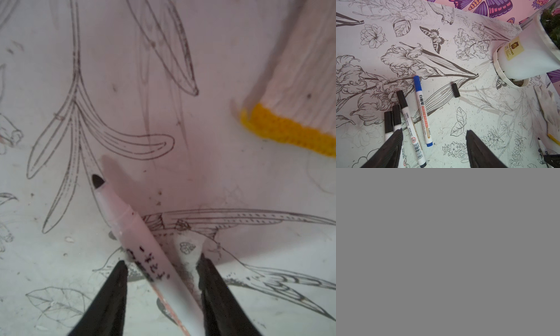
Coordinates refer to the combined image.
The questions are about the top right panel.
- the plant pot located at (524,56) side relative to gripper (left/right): Right.
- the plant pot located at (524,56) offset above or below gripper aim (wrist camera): Up by 0.022 m.
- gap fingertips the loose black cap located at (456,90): 0.163 m.
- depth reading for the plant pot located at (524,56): 0.276 m.
